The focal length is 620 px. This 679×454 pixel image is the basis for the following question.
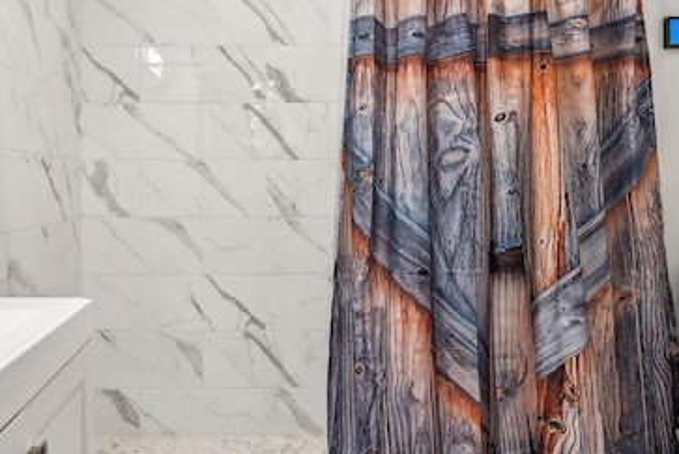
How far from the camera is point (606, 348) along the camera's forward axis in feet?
6.14

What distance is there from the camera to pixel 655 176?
6.29 feet

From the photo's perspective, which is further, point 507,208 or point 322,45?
point 322,45

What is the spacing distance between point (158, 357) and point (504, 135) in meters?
1.98

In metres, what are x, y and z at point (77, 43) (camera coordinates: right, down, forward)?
(-1.24, -0.87, 2.74)

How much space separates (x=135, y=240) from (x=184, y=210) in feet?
0.92

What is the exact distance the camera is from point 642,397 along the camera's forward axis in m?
1.93

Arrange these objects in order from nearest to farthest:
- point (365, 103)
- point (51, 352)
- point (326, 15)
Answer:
point (51, 352) < point (365, 103) < point (326, 15)

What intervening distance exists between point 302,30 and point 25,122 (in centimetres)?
139

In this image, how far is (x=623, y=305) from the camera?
1951 millimetres

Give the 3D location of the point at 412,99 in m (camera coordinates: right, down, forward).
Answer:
(0.19, -0.35, 1.73)

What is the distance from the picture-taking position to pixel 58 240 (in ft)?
8.31

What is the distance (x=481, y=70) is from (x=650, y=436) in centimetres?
115

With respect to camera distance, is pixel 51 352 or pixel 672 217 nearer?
pixel 51 352

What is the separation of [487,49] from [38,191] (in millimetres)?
1713

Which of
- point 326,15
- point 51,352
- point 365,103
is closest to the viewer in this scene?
point 51,352

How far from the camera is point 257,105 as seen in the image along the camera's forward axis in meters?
2.94

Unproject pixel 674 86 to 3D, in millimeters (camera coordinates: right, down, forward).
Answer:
(1000, -432, 2014)

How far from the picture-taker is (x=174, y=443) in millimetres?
2873

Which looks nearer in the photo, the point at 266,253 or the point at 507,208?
the point at 507,208

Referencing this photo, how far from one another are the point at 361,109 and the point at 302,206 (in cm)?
131

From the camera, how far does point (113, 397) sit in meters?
2.91

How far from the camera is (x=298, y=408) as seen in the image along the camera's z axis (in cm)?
304
